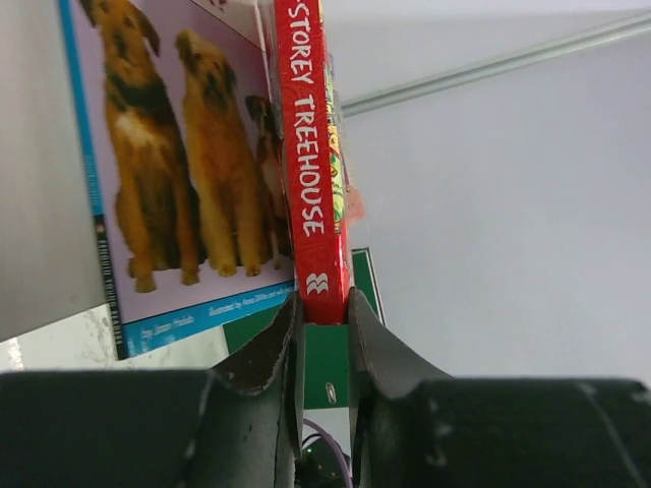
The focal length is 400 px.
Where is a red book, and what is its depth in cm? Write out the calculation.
Pixel: (292, 22)
Edges: (284, 165), (341, 157)
Apparent size = sqrt((341 - 284)^2 + (165 - 157)^2) = 58 px
Physical size ≈ 2.0 cm
Distance = focal length * physical size / apparent size = 400 * 2.0 / 58 = 13.8 cm
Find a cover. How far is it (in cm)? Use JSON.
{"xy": [179, 139], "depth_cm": 17.8}
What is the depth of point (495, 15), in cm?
58.8
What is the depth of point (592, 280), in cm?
77.8
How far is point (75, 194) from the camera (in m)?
0.13
